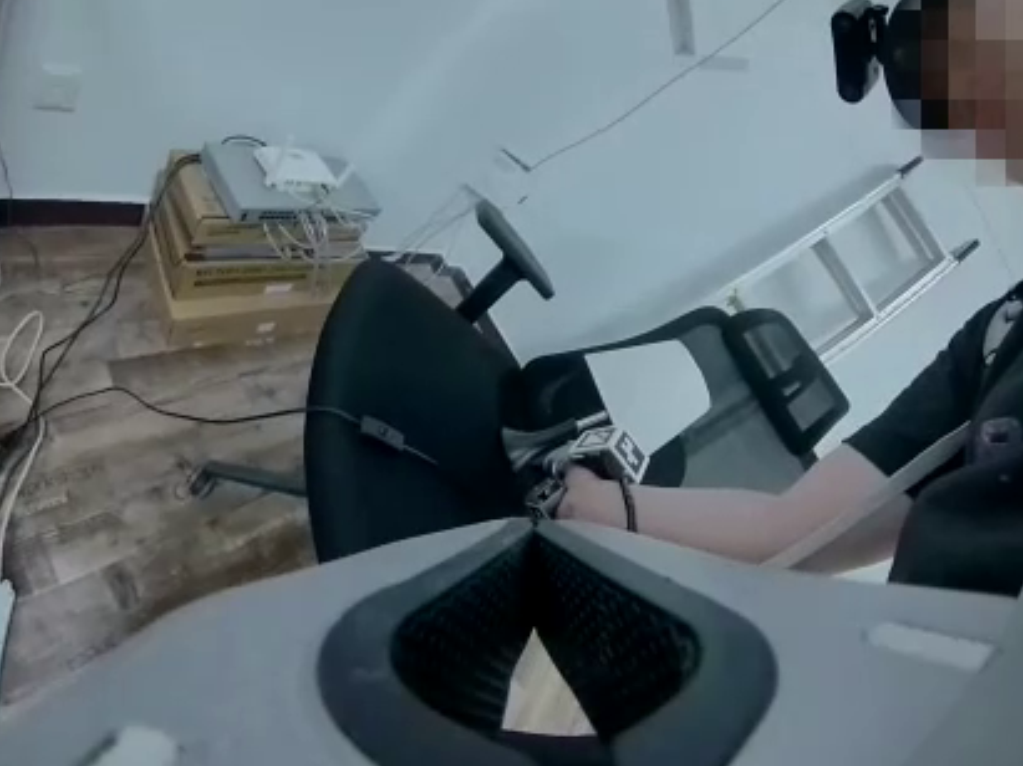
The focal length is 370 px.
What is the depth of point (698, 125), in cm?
124.1
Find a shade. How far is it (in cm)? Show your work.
Pixel: (670, 399)
Edges: (633, 349), (675, 434)
Apparent size = √((675 − 633)² + (434 − 349)²) = 95 px
Real size ≈ 15.6 cm
Depth = focal length × real size ÷ apparent size = 370 × 15.6 ÷ 95 = 60.8 cm
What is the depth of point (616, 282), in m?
1.489
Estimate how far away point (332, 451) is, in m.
0.366
